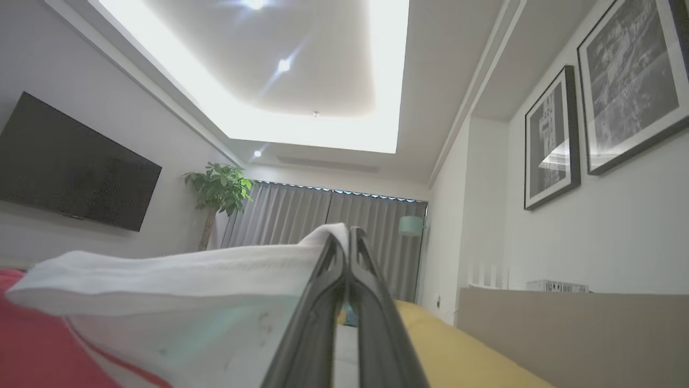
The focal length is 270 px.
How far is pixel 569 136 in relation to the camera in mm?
1136

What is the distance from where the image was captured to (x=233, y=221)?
414.2cm

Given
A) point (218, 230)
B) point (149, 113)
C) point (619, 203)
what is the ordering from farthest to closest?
point (218, 230) > point (149, 113) > point (619, 203)

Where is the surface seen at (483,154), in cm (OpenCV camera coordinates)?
(101.5, -45.0, 193.5)

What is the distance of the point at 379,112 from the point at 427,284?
1855mm

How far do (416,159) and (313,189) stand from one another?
5.415 ft

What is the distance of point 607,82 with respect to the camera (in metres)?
0.938

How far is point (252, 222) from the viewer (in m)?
4.093

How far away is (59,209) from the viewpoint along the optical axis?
75.91 inches

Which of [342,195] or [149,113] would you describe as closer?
[149,113]

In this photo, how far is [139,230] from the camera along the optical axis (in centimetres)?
260.6

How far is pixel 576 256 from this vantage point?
103.4 centimetres

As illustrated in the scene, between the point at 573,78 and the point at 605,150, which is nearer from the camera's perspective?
the point at 605,150

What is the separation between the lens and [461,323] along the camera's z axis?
1.528 m

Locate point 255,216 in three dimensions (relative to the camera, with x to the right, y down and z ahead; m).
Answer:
(-1.382, 0.009, 4.120)

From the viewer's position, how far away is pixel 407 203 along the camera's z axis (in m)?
3.918

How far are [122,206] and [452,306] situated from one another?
2947mm

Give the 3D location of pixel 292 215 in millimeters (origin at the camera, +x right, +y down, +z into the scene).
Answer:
(-810, -7, 4059)

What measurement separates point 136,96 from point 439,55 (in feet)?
9.027

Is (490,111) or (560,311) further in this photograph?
(490,111)

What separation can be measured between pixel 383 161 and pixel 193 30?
93.42 inches

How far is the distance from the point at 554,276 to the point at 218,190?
3417mm

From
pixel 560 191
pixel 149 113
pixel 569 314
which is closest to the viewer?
pixel 569 314
